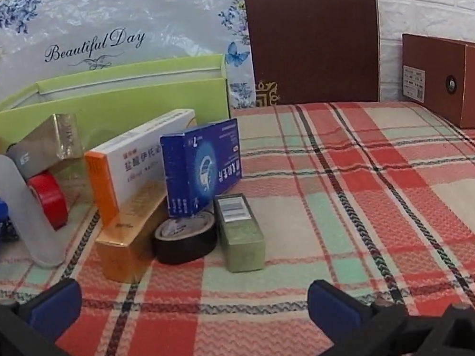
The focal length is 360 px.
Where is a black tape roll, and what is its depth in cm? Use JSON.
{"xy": [183, 240], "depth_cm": 22.1}
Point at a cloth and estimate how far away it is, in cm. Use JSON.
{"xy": [373, 199], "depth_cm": 26.5}
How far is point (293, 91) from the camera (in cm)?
51.8
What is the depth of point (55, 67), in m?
0.524
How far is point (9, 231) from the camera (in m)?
0.264
